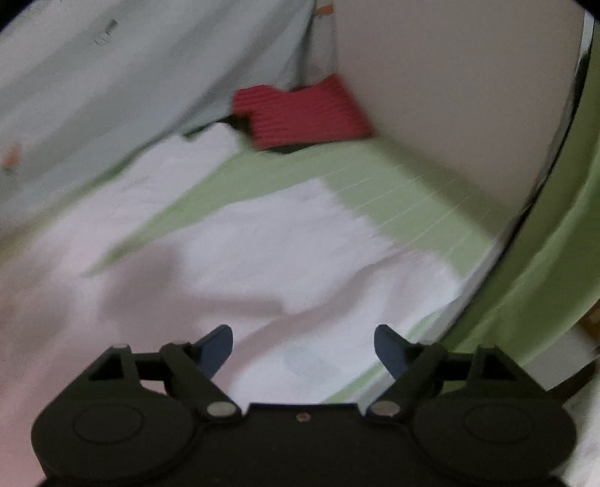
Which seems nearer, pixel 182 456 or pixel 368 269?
pixel 182 456

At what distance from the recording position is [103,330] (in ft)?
0.712

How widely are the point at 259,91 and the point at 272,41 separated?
0.439ft

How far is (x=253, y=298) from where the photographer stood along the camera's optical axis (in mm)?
255

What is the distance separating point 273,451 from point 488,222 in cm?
43.5

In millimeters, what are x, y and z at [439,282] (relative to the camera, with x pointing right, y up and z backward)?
(144, -21, -275)

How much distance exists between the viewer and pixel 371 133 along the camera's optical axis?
0.542 m

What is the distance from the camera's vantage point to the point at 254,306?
0.250 meters

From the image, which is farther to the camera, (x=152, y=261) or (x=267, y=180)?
(x=267, y=180)

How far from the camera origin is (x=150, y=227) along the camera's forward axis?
0.311 meters

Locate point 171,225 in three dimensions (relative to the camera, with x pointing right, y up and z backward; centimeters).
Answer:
(-16.5, 4.5, -31.5)

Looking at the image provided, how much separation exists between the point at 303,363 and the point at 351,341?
0.150 feet

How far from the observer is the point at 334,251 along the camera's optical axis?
0.302 meters

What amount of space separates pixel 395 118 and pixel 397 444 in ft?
1.932

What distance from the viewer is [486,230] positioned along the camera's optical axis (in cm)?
34.4

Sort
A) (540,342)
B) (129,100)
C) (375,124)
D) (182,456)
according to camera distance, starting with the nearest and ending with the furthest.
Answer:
(182,456)
(540,342)
(129,100)
(375,124)

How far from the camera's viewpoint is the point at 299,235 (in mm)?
316
